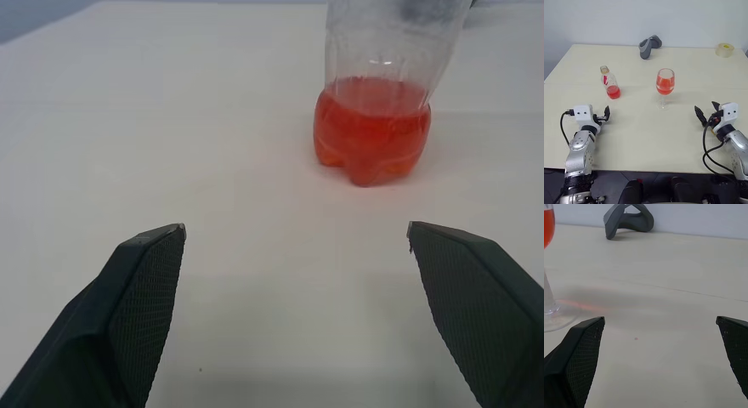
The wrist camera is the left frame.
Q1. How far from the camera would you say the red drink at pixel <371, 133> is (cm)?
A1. roughly 16.6 centimeters

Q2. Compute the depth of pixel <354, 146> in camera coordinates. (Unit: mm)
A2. roughly 172 millimeters

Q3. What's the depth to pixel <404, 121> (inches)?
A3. roughly 6.5 inches

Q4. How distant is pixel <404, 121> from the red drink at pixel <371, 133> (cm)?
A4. roughly 1.6 centimeters

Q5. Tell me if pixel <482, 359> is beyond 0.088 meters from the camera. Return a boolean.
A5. false

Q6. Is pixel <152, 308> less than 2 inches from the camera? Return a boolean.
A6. false

